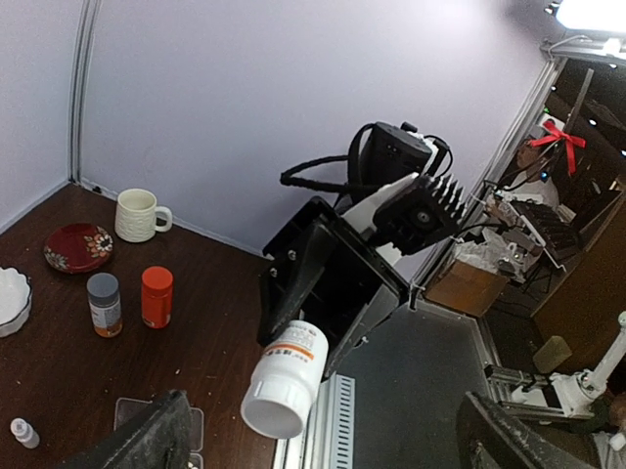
1. How far to the side of the end effector does the white bottle at pixel 281,395 lie in centimetres? Round it.
left 2 cm
